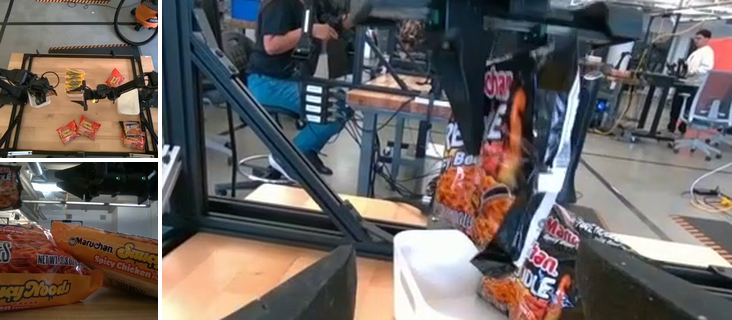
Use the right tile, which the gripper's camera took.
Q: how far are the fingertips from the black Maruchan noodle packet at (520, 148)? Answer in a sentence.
The black Maruchan noodle packet at (520, 148) sits 154 millimeters from the gripper's fingertips.
